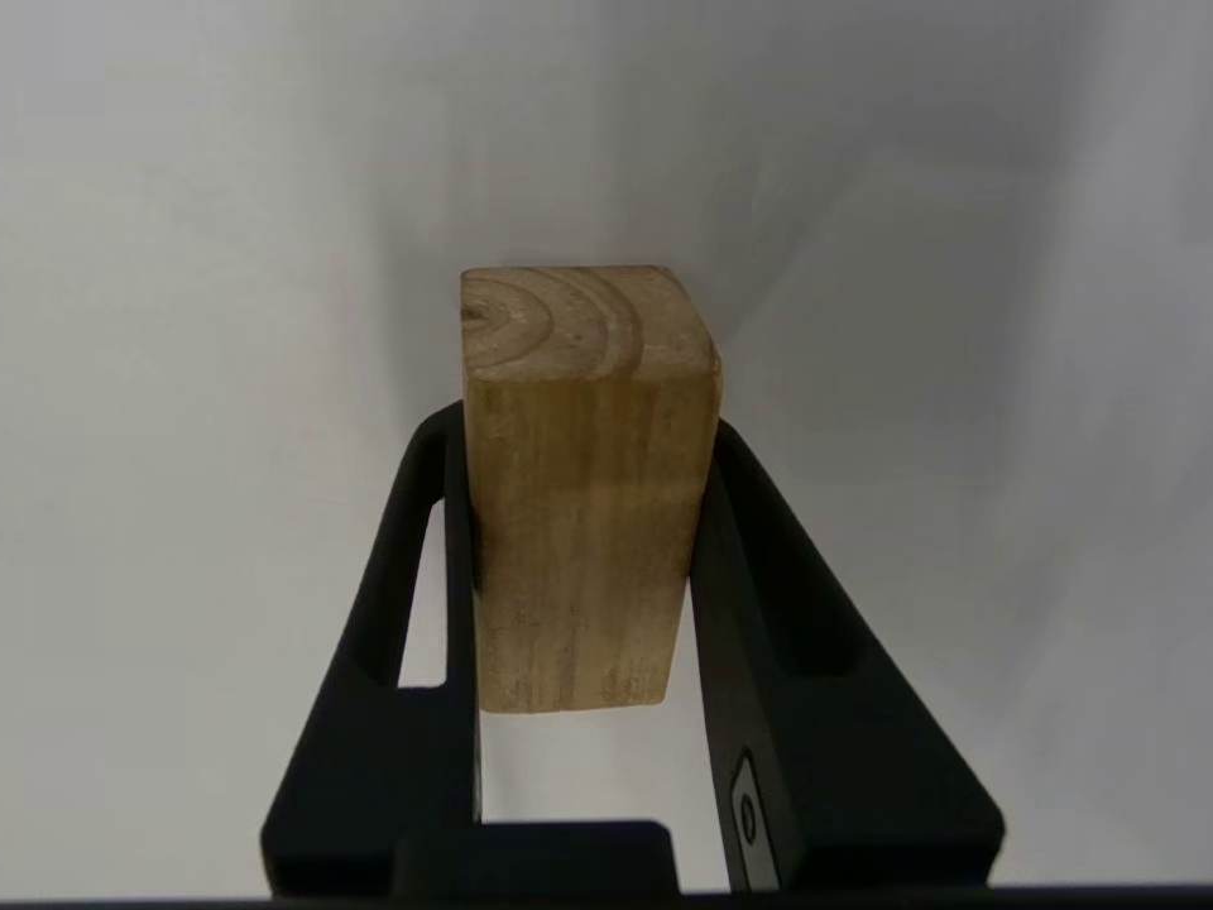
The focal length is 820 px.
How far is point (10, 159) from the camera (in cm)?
12.2
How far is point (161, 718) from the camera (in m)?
0.19
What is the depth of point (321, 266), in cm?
12.5
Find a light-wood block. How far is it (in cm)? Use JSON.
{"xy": [584, 493], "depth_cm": 9.8}
